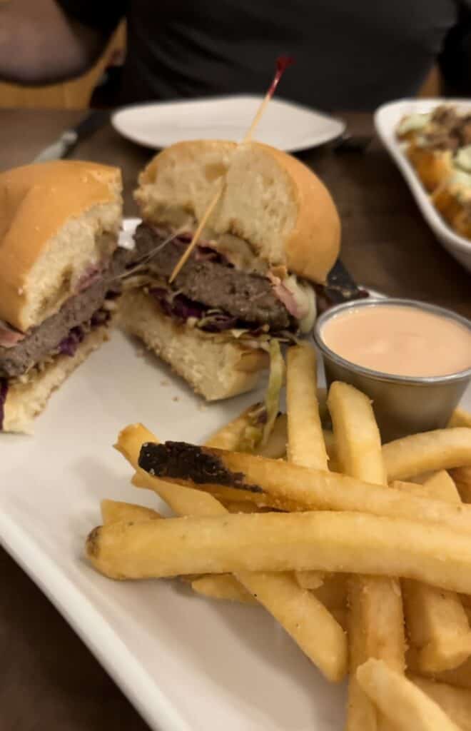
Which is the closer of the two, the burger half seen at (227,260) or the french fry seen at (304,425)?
french fry
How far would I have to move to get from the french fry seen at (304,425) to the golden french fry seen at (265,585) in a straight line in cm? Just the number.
5.3
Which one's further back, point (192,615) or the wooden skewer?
wooden skewer
